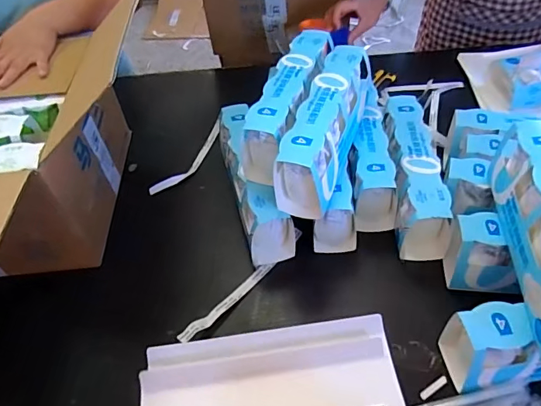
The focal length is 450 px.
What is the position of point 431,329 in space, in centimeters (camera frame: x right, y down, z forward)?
(20.9, 16.4, 58.1)

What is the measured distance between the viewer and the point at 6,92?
0.644 metres

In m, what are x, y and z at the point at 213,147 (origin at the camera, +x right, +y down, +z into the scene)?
(-0.107, -0.104, 0.839)

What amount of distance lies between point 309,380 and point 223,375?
9.5cm

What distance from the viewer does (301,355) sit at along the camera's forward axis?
0.502 metres

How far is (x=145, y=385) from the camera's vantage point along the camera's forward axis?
484 mm

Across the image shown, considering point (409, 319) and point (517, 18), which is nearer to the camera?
point (409, 319)

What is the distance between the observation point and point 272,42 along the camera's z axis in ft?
3.375

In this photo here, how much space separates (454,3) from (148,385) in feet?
3.297

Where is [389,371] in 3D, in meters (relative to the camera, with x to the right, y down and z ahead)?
(0.129, 0.182, 0.486)

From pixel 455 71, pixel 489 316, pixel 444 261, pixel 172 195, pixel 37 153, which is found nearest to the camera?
pixel 489 316

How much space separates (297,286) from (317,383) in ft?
0.591

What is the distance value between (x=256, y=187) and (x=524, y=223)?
1.103 feet

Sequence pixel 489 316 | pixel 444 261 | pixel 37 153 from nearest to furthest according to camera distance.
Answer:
pixel 489 316 < pixel 37 153 < pixel 444 261

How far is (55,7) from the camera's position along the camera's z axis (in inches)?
28.89

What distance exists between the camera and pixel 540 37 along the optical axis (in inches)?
39.95

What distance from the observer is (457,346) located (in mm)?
545

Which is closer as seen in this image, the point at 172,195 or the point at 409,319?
the point at 409,319

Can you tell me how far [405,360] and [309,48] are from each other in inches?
18.36

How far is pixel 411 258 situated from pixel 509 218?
0.154 metres

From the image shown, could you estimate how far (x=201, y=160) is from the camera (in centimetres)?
82.3

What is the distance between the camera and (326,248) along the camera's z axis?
2.176ft

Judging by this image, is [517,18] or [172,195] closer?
[172,195]
